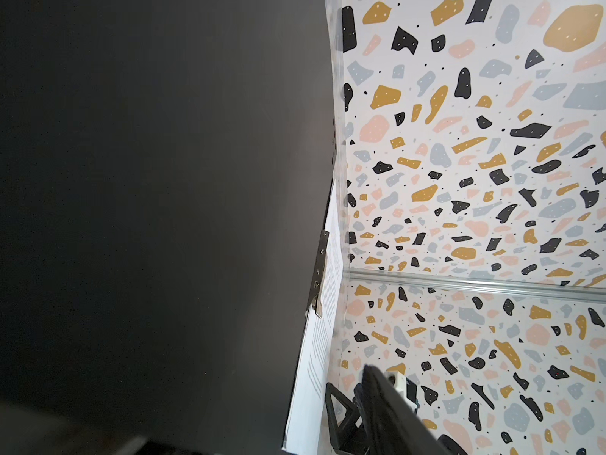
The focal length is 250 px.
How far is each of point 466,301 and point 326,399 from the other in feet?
2.135

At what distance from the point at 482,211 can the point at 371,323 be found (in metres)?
0.424

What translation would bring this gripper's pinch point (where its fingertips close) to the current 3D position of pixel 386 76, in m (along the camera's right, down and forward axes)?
(0.156, -0.310, 0.386)

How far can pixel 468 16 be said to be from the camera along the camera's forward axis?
0.403 m

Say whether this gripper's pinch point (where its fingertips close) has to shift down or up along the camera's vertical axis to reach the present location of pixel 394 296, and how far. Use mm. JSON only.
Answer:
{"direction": "down", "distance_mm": 163}

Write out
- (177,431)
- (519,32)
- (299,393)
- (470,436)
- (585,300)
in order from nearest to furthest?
(177,431)
(299,393)
(519,32)
(470,436)
(585,300)

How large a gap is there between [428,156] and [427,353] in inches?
20.63

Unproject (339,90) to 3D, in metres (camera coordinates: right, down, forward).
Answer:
(0.057, -0.200, 0.410)

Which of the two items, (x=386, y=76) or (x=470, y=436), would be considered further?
(x=470, y=436)

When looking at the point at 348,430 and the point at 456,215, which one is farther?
the point at 456,215

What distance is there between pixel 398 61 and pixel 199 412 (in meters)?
0.539

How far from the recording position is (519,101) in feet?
1.548

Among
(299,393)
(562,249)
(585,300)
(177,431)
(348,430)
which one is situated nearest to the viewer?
(177,431)

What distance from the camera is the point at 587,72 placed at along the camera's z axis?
42.8 centimetres

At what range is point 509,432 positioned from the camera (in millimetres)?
621

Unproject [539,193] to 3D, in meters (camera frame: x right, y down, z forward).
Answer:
(0.529, -0.069, 0.593)

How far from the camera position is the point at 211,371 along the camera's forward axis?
0.084 metres

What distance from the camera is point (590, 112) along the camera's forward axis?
46.4 centimetres

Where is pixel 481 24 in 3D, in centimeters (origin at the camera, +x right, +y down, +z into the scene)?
(26.8, -28.5, 40.7)

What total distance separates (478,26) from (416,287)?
666 mm

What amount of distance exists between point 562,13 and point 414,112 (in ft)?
0.683

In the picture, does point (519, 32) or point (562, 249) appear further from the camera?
point (562, 249)

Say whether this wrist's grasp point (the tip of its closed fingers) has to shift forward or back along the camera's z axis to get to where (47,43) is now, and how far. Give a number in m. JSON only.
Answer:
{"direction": "back", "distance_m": 0.055}

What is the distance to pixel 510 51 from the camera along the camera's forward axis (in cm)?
42.3

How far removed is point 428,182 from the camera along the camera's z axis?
619mm

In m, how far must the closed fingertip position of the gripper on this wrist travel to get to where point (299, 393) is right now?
0.148

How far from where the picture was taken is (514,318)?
2.537 ft
